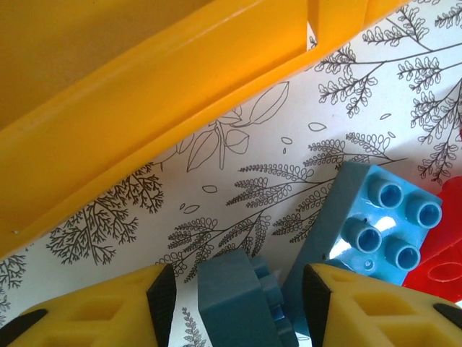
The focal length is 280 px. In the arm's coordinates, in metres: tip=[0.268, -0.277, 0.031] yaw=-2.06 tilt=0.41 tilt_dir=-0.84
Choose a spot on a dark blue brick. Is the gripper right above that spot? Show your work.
Dark blue brick: pixel (231, 297)
Where the gripper would land: (238, 276)
Gap right in the image ≈ -0.004 m
Gap up in the image ≈ 0.001 m
Image right, in the arm's axes = (cos(yaw), sin(yaw)) = (cos(-2.06), sin(-2.06)) = (-0.470, -0.883)
Image up, in the arm's axes = (-sin(yaw), cos(yaw)) = (0.883, -0.470)
Move = gap right × image right + gap up × image up = -0.004 × (-0.470, -0.883) + 0.001 × (0.883, -0.470) = (0.003, 0.003) m
Goal = tip + move = (0.268, -0.277) + (0.003, 0.003) = (0.271, -0.274) m
Distance to move = √(0.003² + 0.003²) = 0.004 m
Lined up (within 0.02 m)? 0.004 < 0.02, so yes
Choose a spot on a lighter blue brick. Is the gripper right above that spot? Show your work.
Lighter blue brick: pixel (368, 217)
Where the gripper would land: (238, 276)
Gap right in the image ≈ 0.046 m
Gap up in the image ≈ 0.019 m
Image right, in the arm's axes = (cos(yaw), sin(yaw)) = (cos(-2.06), sin(-2.06)) = (-0.470, -0.883)
Image up, in the arm's axes = (-sin(yaw), cos(yaw)) = (0.883, -0.470)
Move = gap right × image right + gap up × image up = 0.046 × (-0.470, -0.883) + 0.019 × (0.883, -0.470) = (-0.005, -0.050) m
Goal = tip + move = (0.268, -0.277) + (-0.005, -0.050) = (0.263, -0.327) m
Distance to move = √((-0.005)² + (-0.050)²) = 0.050 m
Lined up (within 0.02 m)? 0.050 ≥ 0.02, so no
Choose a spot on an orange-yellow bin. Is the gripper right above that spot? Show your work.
Orange-yellow bin: pixel (144, 108)
Where the gripper would land: (238, 276)
Gap right in the image ≈ -0.025 m
Gap up in the image ≈ 0.051 m
Image right, in the arm's axes = (cos(yaw), sin(yaw)) = (cos(-2.06), sin(-2.06)) = (-0.470, -0.883)
Image up, in the arm's axes = (-sin(yaw), cos(yaw)) = (0.883, -0.470)
Move = gap right × image right + gap up × image up = -0.025 × (-0.470, -0.883) + 0.051 × (0.883, -0.470) = (0.057, -0.002) m
Goal = tip + move = (0.268, -0.277) + (0.057, -0.002) = (0.325, -0.279) m
Distance to move = √(0.057² + (-0.002)²) = 0.057 m
Lined up (within 0.02 m)? 0.057 ≥ 0.02, so no
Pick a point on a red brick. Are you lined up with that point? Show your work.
Red brick: pixel (441, 260)
Where the gripper would land: (238, 276)
Gap right in the image ≈ 0.076 m
Gap up in the image ≈ 0.001 m
Image right, in the arm's axes = (cos(yaw), sin(yaw)) = (cos(-2.06), sin(-2.06)) = (-0.470, -0.883)
Image up, in the arm's axes = (-sin(yaw), cos(yaw)) = (0.883, -0.470)
Move = gap right × image right + gap up × image up = 0.076 × (-0.470, -0.883) + 0.001 × (0.883, -0.470) = (-0.035, -0.068) m
Goal = tip + move = (0.268, -0.277) + (-0.035, -0.068) = (0.233, -0.345) m
Distance to move = √((-0.035)² + (-0.068)²) = 0.076 m
Lined up (within 0.02 m)? 0.076 ≥ 0.02, so no
